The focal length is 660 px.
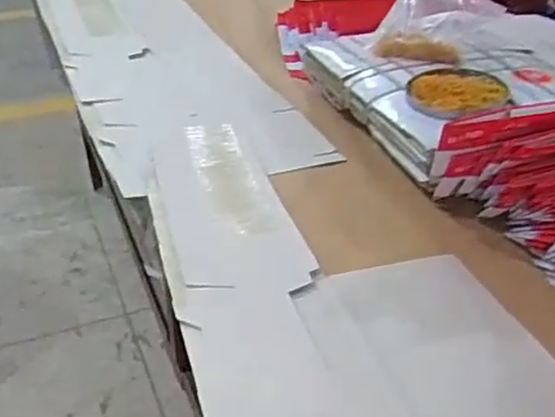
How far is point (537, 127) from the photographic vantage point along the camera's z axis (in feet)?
2.958

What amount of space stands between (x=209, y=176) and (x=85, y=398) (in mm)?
793

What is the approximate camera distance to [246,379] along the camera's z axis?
2.247 ft

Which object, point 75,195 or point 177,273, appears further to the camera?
point 75,195

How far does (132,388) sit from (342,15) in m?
0.972

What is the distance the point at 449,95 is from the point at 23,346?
1230mm

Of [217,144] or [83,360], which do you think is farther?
[83,360]

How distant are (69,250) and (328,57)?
1100 millimetres

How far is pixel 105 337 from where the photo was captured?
169.8 cm

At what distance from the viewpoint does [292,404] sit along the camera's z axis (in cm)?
65.5

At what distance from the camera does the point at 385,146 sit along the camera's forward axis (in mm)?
1103

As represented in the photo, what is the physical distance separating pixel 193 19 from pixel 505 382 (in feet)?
4.103

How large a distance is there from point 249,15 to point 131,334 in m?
0.944

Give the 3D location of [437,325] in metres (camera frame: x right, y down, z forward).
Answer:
(0.177, 0.130, 0.730)

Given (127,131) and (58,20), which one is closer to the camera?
(127,131)

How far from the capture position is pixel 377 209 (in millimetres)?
972

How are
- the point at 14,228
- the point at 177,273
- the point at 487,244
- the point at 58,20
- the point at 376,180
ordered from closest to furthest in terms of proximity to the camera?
the point at 177,273 → the point at 487,244 → the point at 376,180 → the point at 58,20 → the point at 14,228

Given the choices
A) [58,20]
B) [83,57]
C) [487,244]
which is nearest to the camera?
[487,244]

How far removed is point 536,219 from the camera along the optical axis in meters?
0.863

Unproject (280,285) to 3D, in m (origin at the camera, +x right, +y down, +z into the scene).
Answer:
(0.004, 0.093, 0.811)

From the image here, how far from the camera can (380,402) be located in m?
0.647

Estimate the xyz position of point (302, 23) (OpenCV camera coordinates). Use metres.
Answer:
(0.057, -0.427, 1.519)

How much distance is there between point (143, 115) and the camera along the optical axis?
3.961 ft
